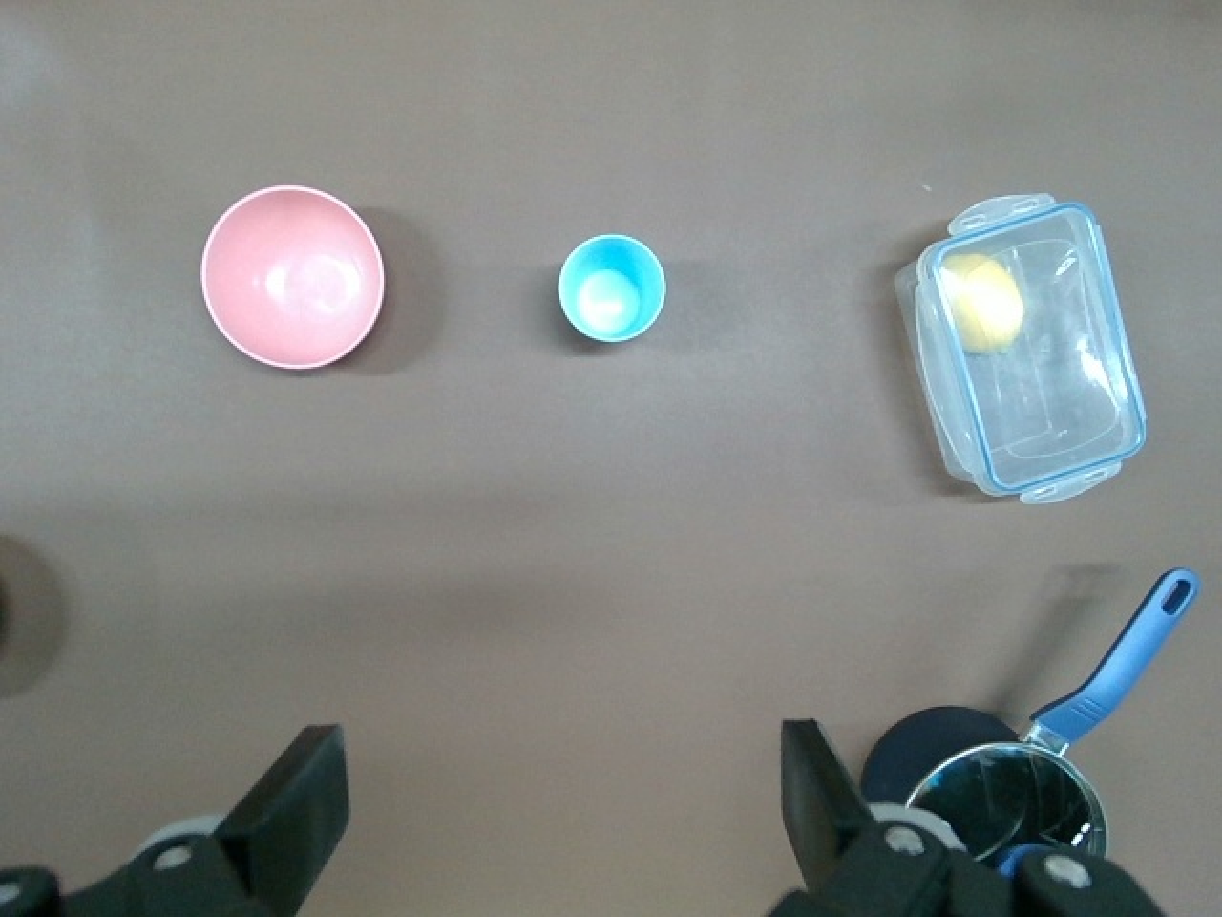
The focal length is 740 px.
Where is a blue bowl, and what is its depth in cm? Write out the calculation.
Position in the image: (613, 281)
Edges: (558, 288), (665, 288)
Apparent span = 665 - 558 = 107 px
Physical span ≈ 8.3 cm
Depth = focal length * physical span / apparent span = 740 * 8.3 / 107 = 57.4 cm
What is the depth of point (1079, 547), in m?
0.641
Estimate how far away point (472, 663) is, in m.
0.630
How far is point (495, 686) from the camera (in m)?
0.633
